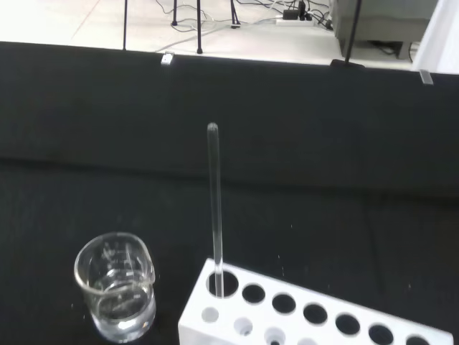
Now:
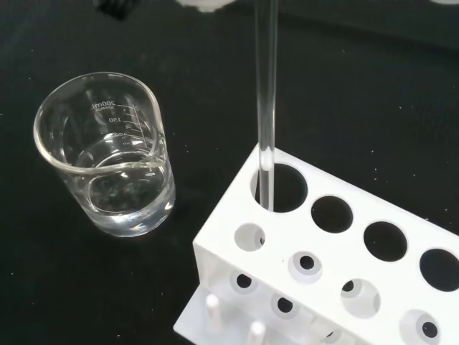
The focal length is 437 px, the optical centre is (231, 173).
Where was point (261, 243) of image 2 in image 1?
[217, 317]
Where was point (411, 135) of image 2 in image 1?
[301, 243]
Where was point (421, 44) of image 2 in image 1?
[299, 184]
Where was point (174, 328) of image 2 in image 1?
out of view
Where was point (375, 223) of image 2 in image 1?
[278, 295]
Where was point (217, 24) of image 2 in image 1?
[167, 187]
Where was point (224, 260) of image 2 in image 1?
[198, 329]
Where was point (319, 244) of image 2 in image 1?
[248, 311]
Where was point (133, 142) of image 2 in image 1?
[126, 274]
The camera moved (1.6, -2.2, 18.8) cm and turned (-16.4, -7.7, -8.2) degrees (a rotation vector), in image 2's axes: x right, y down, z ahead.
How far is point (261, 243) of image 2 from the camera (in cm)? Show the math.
Same point in image 1: (217, 317)
Lens distortion: small
With the camera's turn undone = (217, 317) rotated by (16.4, 7.7, 8.2) degrees = (265, 188)
Shift in y = 188 - 243 = -55 px
Pixels from centre = 188 - 173 = 15 px
Depth = (focal length * move down - pixels from centre * move ahead) / shift = (437 * (-2.2) - 15 * 18.8) / (-55) = (-961.4 - 282) / (-55) = -1243.4 / (-55) = 22.6 cm
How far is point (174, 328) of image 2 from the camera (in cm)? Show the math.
Same point in image 1: out of view, so can't triangulate
Estimated depth ~ 27.8 cm
